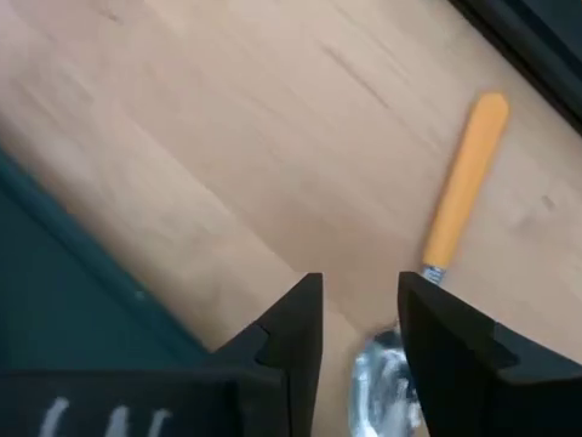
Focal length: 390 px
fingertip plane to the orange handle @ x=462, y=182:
10 cm
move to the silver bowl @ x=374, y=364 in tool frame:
right: 2 cm, down: 9 cm, forward: 7 cm
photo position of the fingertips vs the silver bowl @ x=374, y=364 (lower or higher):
higher
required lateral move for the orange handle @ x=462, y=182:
right
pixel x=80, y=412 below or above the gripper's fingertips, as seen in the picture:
below
